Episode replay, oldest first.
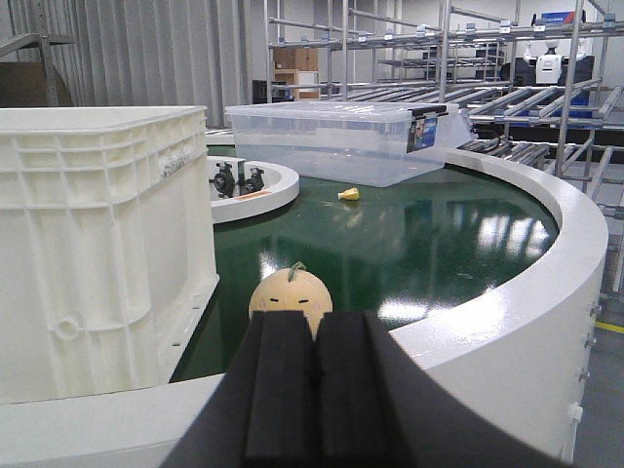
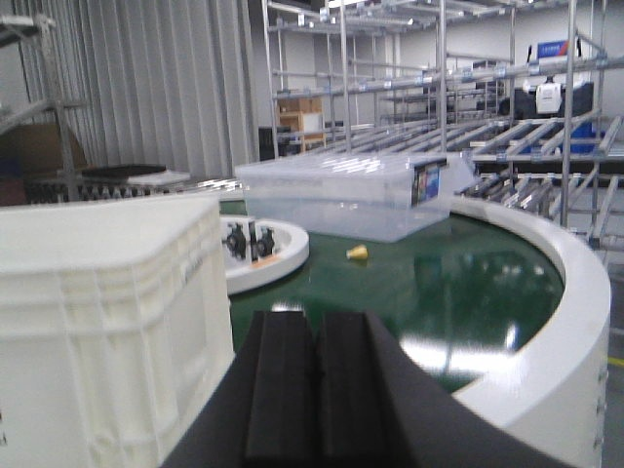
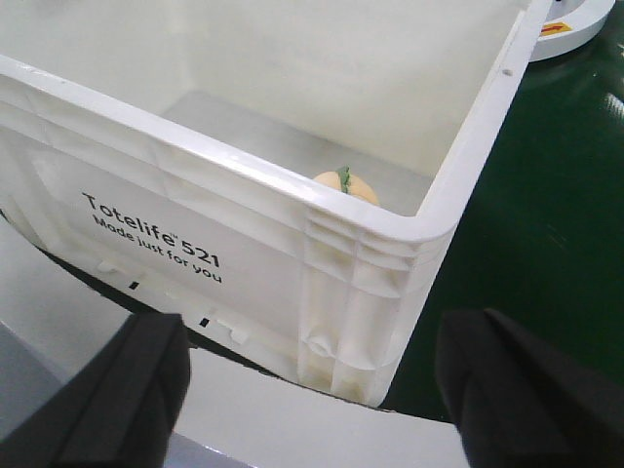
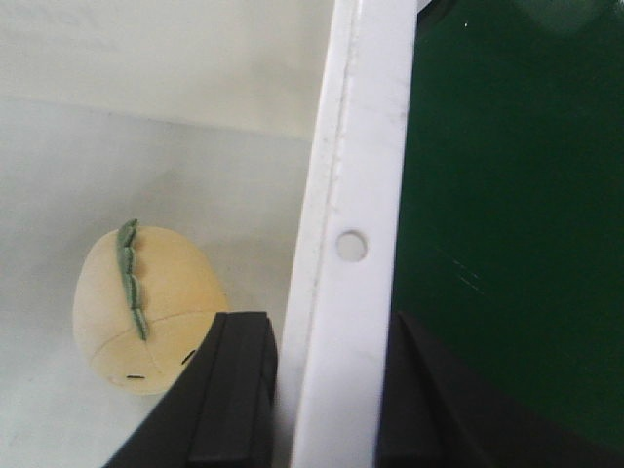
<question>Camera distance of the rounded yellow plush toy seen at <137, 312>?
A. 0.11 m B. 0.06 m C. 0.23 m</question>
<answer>C. 0.23 m</answer>
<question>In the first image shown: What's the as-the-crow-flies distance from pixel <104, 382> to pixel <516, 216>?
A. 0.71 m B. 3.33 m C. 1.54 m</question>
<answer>A. 0.71 m</answer>
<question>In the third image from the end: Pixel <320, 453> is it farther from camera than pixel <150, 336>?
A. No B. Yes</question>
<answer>A. No</answer>
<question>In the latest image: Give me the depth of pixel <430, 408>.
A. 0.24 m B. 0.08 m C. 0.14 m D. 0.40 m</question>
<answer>B. 0.08 m</answer>
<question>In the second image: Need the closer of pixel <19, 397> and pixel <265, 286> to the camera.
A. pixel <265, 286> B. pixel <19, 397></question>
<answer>B. pixel <19, 397></answer>
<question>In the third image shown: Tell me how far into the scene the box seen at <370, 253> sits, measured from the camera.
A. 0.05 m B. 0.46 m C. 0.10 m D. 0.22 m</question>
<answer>D. 0.22 m</answer>
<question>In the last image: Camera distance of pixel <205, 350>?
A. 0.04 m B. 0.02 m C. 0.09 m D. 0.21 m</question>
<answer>C. 0.09 m</answer>
